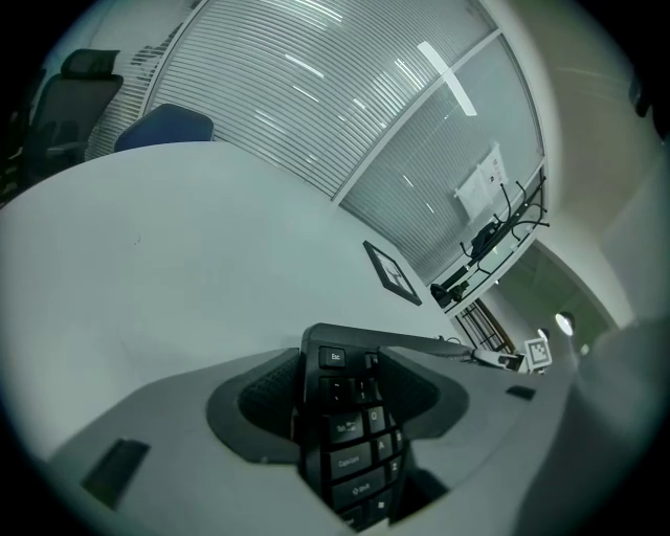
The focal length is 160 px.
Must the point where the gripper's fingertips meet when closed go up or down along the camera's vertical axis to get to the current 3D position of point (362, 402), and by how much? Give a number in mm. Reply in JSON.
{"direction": "down", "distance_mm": 42}

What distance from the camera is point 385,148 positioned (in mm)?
598

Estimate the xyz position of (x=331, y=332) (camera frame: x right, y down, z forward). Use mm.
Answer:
(-4, 49, 114)

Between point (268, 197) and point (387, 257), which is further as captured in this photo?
point (387, 257)

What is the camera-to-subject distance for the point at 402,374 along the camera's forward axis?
76 millimetres

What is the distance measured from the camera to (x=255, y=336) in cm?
10.7

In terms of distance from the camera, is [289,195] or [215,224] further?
[289,195]

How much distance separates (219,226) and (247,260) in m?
0.059

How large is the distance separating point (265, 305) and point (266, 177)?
0.414 meters

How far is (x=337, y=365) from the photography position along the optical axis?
10.1cm

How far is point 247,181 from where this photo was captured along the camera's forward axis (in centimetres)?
29.2

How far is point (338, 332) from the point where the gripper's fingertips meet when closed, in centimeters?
1.0

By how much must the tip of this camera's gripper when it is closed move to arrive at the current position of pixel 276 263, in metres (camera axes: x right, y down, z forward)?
(-0.079, -0.059, 0.070)

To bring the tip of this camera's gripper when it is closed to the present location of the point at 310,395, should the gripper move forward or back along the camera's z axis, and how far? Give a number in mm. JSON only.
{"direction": "back", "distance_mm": 27}

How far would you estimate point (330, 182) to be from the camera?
667 mm

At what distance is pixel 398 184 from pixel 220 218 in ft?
2.635

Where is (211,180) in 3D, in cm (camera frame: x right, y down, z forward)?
(-21.5, -15.2, 20.9)

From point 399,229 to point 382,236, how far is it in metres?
0.110

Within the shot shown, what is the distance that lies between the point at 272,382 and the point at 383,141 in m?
0.816

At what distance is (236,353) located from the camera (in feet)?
0.291

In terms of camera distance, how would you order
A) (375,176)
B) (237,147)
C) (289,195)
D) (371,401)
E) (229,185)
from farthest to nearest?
(375,176) → (237,147) → (289,195) → (229,185) → (371,401)

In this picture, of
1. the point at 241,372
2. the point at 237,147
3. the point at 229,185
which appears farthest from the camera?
the point at 237,147

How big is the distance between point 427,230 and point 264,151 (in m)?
0.996

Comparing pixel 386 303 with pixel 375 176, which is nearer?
pixel 386 303

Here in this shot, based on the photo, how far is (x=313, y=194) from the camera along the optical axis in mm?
586

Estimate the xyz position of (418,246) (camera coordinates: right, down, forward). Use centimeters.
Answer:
(54.8, -14.7, 98.4)

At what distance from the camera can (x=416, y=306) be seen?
1.266 feet
